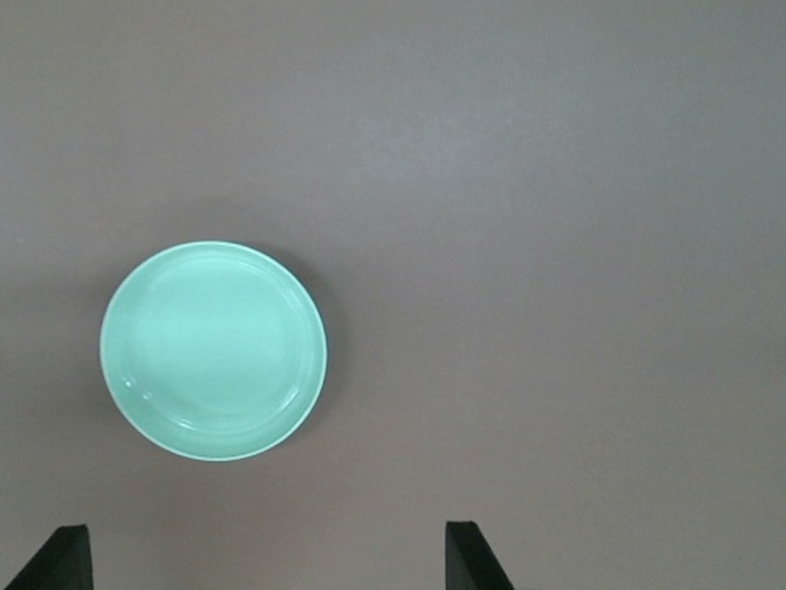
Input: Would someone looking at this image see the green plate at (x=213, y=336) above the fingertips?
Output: Yes.
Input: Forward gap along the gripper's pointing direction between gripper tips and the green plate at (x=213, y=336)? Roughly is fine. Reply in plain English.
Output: About 15 inches, forward only.
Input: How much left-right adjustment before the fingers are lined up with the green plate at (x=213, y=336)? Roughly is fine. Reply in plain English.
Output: 3 inches to the left.
